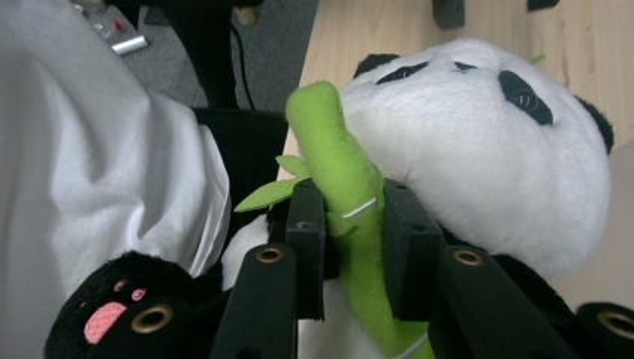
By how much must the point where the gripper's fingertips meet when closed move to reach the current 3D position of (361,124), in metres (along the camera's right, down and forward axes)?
(0.009, -0.029, 0.020)

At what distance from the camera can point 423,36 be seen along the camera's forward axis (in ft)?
1.144

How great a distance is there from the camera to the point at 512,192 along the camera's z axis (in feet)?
0.342

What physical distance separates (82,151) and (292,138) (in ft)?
0.604

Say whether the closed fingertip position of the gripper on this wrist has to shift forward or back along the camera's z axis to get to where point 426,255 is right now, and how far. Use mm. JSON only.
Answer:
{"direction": "back", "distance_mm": 38}

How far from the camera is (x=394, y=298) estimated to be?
0.271 ft

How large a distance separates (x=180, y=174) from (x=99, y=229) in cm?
9.7

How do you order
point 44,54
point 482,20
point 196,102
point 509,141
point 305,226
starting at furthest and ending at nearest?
point 196,102, point 482,20, point 44,54, point 509,141, point 305,226

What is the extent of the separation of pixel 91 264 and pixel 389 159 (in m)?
0.290

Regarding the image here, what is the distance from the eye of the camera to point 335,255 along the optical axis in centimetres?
9.8

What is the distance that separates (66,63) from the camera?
0.293 m

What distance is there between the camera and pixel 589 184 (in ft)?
0.367

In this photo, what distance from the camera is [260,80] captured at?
1.137 m

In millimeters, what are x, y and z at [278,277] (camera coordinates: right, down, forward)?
(-7, 19, 63)

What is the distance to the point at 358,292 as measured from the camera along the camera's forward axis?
3.72 inches

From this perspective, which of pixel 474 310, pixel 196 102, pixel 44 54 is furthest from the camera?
pixel 196 102

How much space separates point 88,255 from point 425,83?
0.306 meters

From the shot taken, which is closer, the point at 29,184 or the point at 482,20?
the point at 29,184

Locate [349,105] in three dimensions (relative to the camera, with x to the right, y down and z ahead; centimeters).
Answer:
(1.5, -3.3, 14.7)

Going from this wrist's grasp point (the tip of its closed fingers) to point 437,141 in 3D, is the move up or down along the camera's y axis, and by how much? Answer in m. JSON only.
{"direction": "up", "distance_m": 0.019}

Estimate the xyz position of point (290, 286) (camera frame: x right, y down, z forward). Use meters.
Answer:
(-0.005, 0.020, 0.060)

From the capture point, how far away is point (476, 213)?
0.108 m

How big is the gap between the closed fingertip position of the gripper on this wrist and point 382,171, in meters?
0.024

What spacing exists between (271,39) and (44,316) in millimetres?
1124

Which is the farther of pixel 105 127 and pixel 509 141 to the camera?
pixel 105 127

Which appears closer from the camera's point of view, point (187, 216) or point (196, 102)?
point (187, 216)

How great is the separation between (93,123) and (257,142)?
199 millimetres
